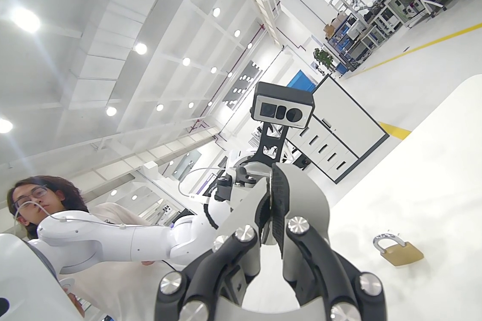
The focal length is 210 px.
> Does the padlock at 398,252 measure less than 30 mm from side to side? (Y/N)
N.
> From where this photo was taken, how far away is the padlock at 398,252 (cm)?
In this image, the depth of the padlock at 398,252 is roughly 27.3 cm.
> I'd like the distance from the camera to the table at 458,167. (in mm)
From where the picture was taken, the table at 458,167 is about 290 mm away.
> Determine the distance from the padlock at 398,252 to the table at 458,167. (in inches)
A straight line from the padlock at 398,252 to the table at 458,167 would be 6.2 in long.
